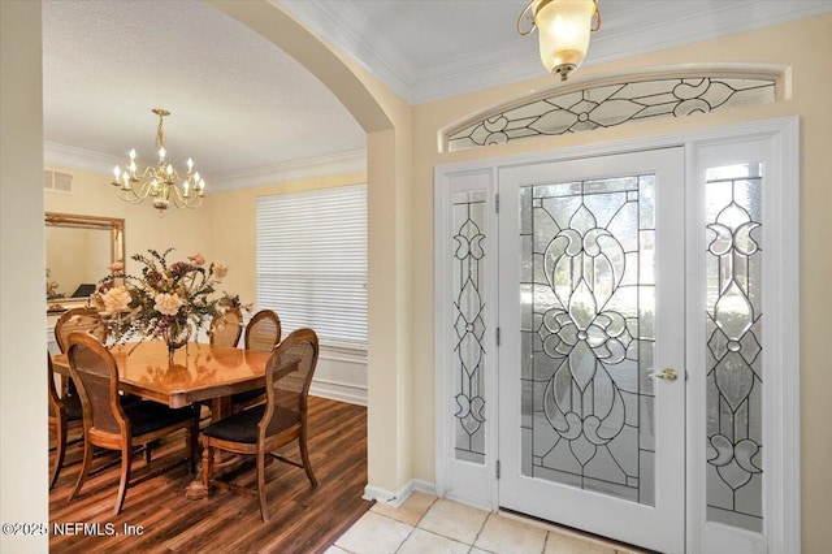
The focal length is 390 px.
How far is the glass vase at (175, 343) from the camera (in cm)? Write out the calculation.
Opposite edges: (171, 326), (171, 364)
Physical size ≈ 28.3 cm
Apparent size = 364 - 326 = 38 px
Depth = focal length · physical size / apparent size = 390 · 28.3 / 38 = 290.4 cm
